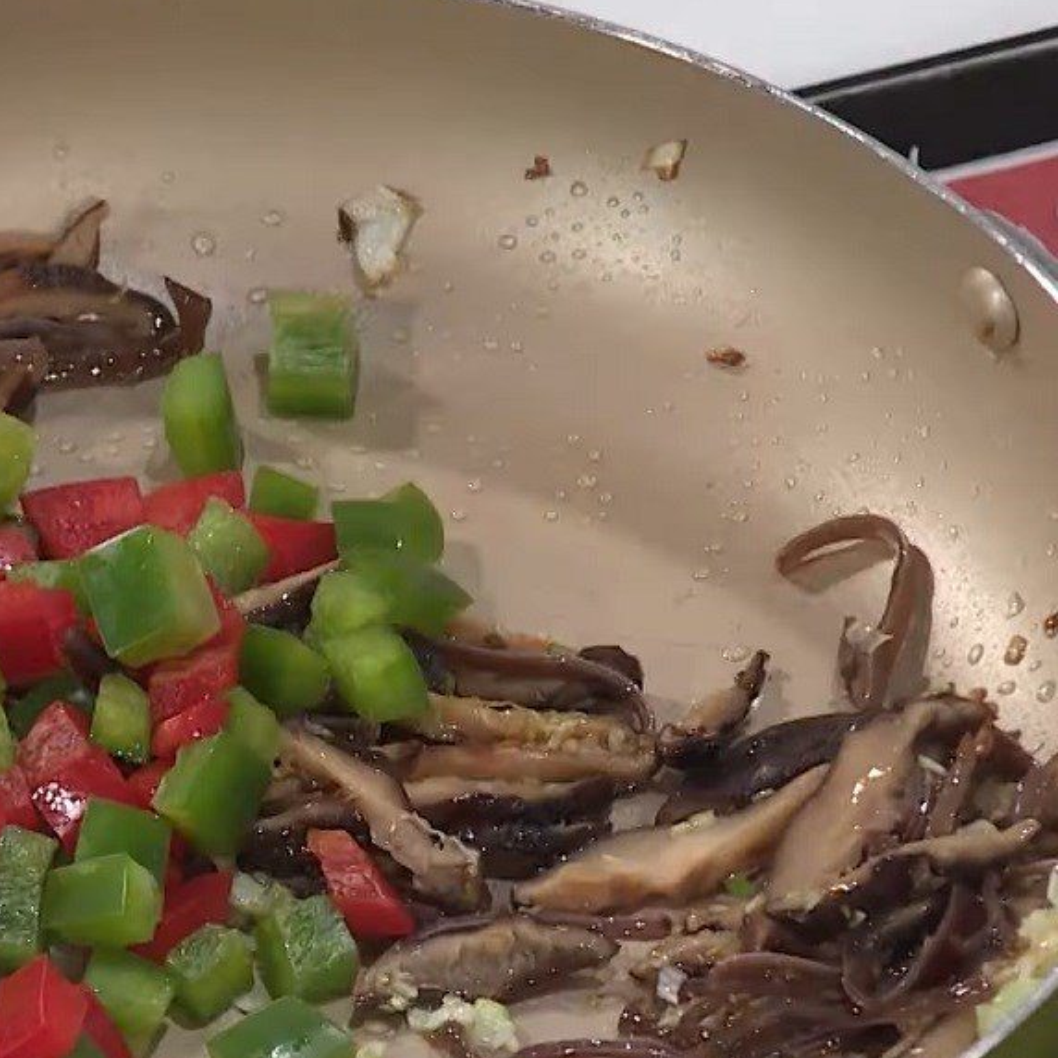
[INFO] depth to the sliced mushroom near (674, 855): 44.1 centimetres
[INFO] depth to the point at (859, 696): 46.3 centimetres
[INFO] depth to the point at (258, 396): 50.9 centimetres
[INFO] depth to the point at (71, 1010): 41.4 centimetres
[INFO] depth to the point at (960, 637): 46.9 centimetres
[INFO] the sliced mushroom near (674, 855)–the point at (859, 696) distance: 4.4 centimetres
